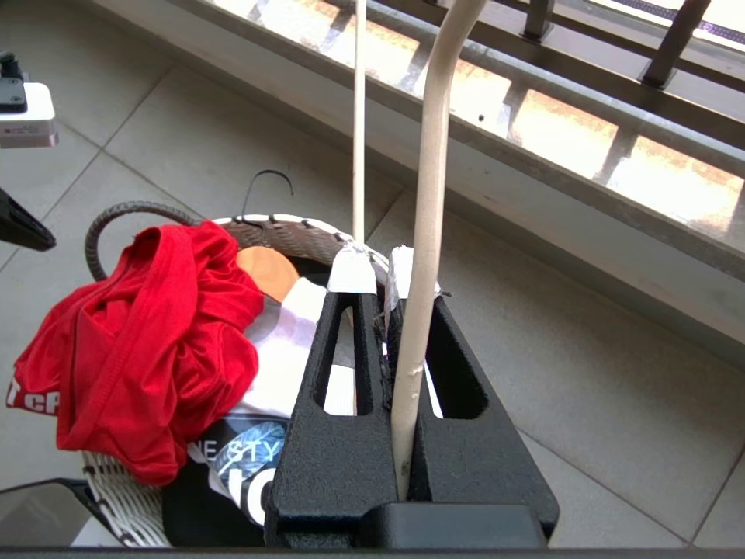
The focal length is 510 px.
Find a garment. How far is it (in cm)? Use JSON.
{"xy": [139, 362], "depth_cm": 38.6}
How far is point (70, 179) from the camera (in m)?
1.047
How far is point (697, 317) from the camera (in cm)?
63.5
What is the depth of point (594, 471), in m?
0.687
